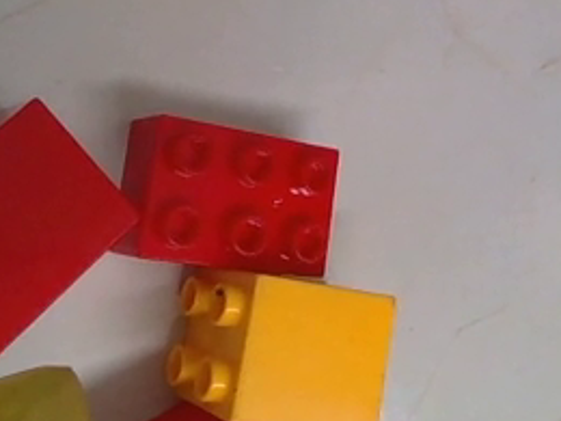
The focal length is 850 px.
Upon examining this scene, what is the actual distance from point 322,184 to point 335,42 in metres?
0.05

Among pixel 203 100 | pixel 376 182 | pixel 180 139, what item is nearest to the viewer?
pixel 180 139

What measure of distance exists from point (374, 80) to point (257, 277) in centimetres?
7.9

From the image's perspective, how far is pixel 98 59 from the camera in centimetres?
20.1

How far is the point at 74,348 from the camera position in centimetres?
20.1

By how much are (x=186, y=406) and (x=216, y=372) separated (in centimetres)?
2.6

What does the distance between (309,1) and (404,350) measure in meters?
0.10

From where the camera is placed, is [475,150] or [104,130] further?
[475,150]

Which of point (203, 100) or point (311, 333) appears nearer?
point (311, 333)

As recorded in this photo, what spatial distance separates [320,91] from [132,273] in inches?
2.72

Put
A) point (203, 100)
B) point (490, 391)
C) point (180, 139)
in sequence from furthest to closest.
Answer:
point (490, 391), point (203, 100), point (180, 139)

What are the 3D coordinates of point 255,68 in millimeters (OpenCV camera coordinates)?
(-6, -37, 220)

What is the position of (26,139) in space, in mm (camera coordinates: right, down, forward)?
(-47, -14, 163)

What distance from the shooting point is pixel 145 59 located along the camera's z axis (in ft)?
0.68

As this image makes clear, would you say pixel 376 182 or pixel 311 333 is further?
pixel 376 182

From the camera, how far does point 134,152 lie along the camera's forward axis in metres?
0.20

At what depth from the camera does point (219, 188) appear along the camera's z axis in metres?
0.20

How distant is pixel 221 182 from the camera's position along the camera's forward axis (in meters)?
0.20

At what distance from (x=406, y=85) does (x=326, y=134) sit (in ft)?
0.10

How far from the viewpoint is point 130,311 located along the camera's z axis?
0.678 ft

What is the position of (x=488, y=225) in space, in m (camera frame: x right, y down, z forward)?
(0.064, 0.004, 0.261)

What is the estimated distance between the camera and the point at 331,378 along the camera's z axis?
197 millimetres

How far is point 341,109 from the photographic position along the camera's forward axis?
23.4 cm
